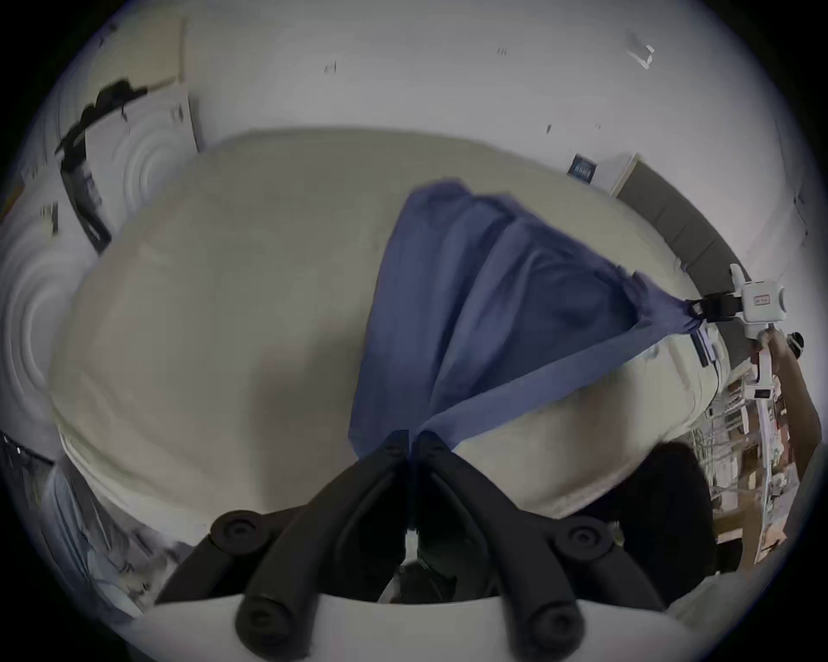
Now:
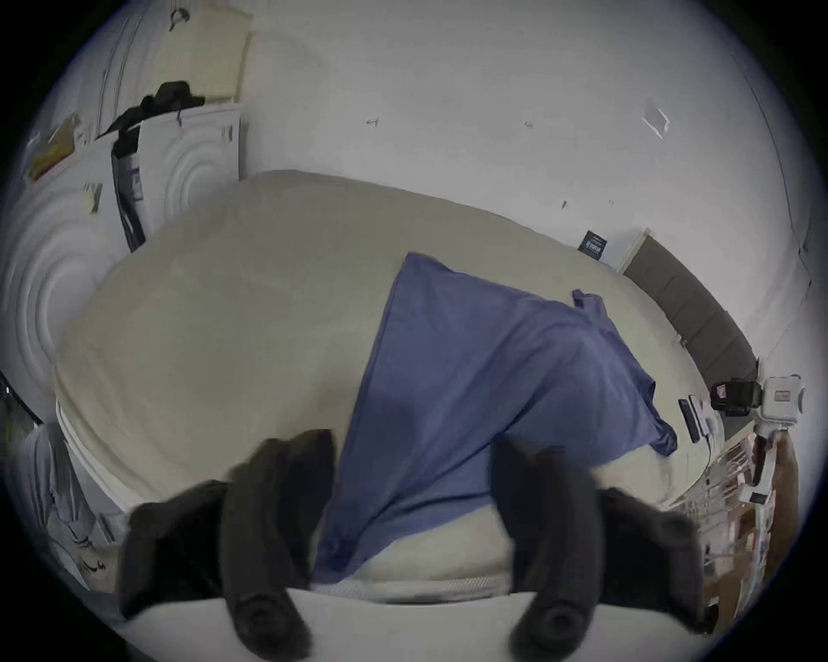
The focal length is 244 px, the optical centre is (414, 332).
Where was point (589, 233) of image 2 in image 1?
[577, 157]
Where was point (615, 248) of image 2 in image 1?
[605, 171]
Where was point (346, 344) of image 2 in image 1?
[347, 274]
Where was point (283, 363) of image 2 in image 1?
[279, 308]
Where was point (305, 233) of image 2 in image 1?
[280, 179]
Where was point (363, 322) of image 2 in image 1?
[361, 249]
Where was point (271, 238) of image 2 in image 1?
[244, 193]
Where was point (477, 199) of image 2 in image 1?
[454, 128]
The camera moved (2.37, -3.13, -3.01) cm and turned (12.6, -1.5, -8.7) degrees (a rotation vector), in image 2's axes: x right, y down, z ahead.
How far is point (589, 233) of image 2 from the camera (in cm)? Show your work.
Match in image 1: (577, 157)
Lens distortion: too large to triangulate
Depth ≈ 104.9 cm
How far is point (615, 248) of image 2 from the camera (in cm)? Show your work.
Match in image 1: (605, 171)
Lens distortion: too large to triangulate
Depth ≈ 107.6 cm
